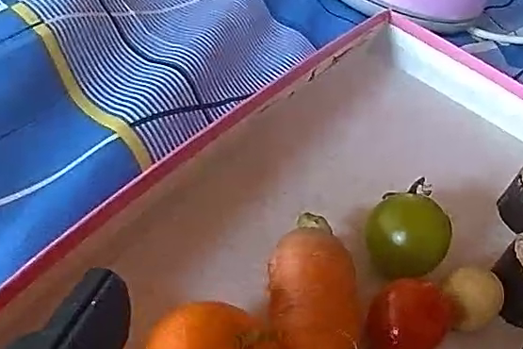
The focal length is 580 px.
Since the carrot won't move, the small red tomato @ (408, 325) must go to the left in the image to meet it.
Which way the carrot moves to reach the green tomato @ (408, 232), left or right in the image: right.
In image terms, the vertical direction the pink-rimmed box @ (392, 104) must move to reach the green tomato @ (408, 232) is down.
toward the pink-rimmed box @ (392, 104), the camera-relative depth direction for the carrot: farther
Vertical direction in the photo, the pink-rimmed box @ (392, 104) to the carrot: down.
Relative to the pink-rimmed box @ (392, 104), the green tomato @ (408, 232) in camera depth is closer.
